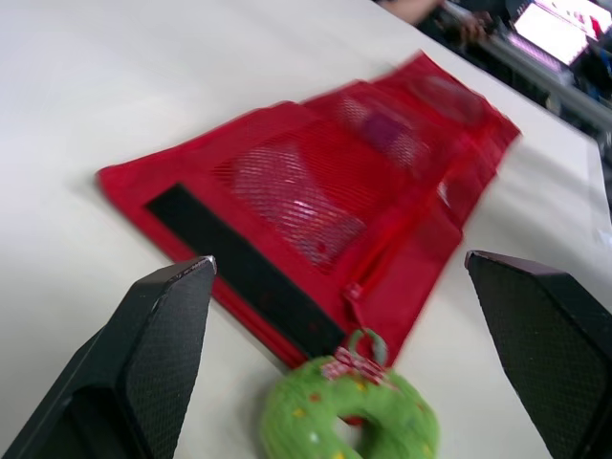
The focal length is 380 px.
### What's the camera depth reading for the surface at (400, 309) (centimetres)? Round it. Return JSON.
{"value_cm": 22}

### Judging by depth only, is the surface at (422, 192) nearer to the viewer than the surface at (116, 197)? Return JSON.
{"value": false}

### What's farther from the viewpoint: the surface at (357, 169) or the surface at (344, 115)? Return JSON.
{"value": "surface at (344, 115)"}

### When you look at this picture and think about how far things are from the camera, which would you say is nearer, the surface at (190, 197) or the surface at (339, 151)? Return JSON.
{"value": "surface at (190, 197)"}

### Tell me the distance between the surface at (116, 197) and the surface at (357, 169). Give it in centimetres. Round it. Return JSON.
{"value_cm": 17}

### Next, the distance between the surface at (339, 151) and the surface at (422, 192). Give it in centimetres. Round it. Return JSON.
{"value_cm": 7}

